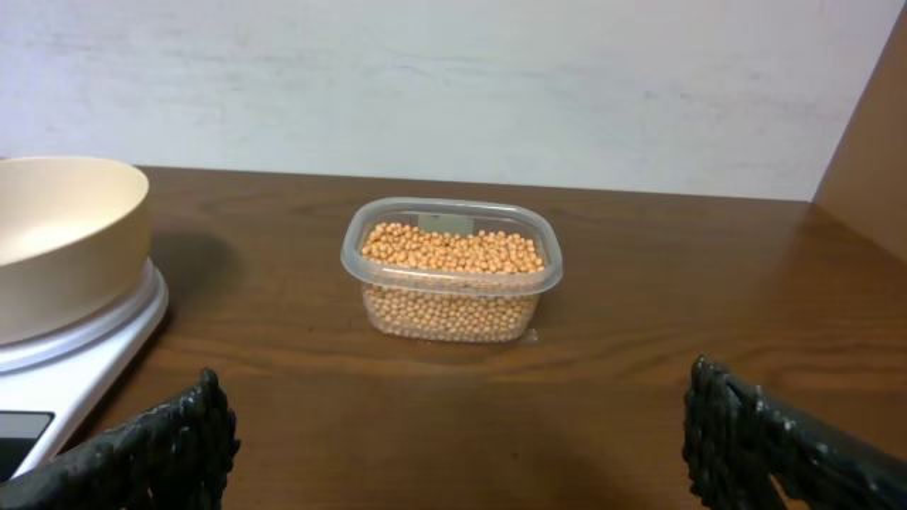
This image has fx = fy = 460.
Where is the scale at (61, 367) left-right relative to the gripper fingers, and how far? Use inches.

9.3in to the left

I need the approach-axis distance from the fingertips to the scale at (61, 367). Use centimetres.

Approximately 15.0cm

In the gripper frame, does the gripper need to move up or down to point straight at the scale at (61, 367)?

Down

